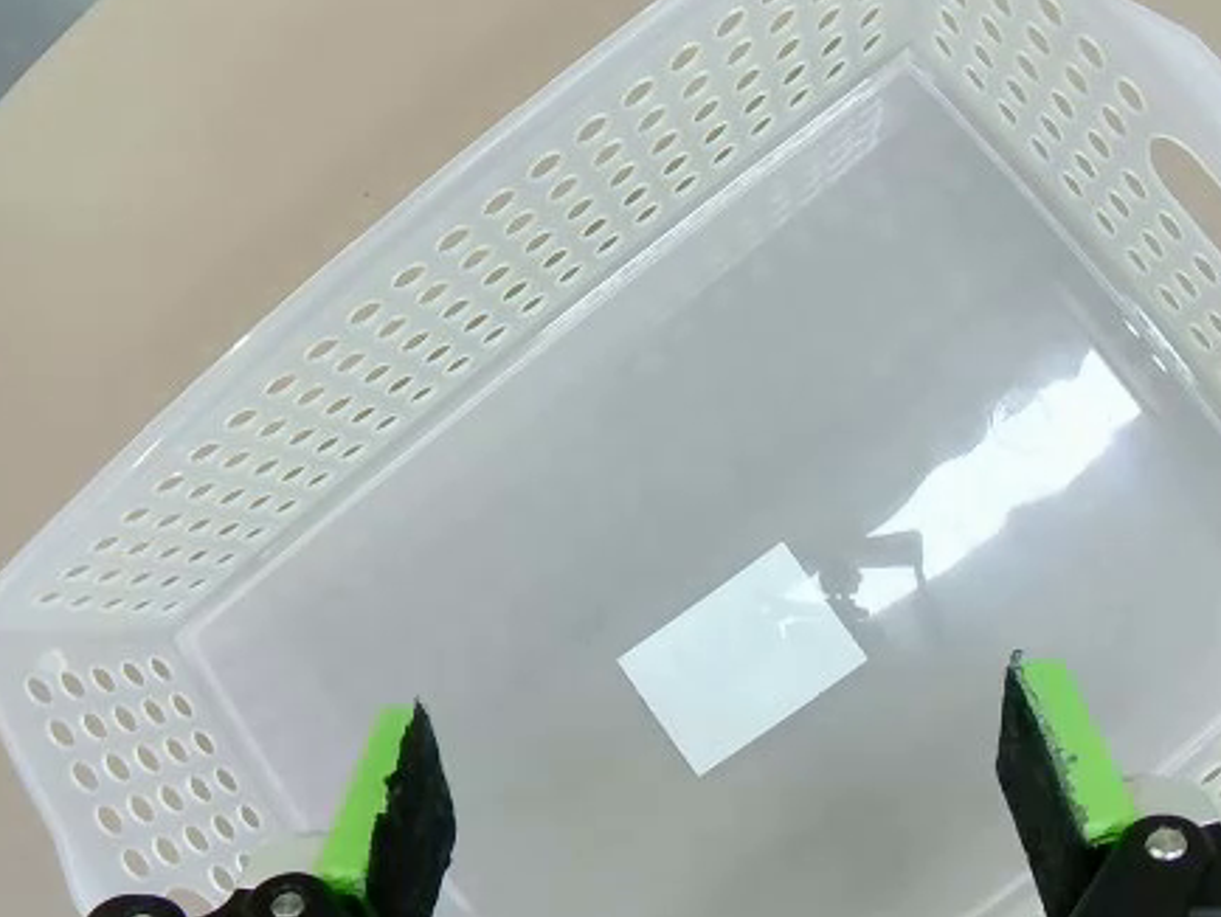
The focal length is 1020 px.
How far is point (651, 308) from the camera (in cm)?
26.1
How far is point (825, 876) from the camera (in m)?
0.24
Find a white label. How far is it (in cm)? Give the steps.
Pixel: (741, 659)
Edges: (656, 721), (823, 602)
Apparent size = sqrt((823 - 656)**2 + (721 - 602)**2) = 205 px
Actual size ~ 5.1 cm
Distance from the camera = focal length * actual size / apparent size = 1020 * 5.1 / 205 = 25.4 cm
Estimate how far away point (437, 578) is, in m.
0.25
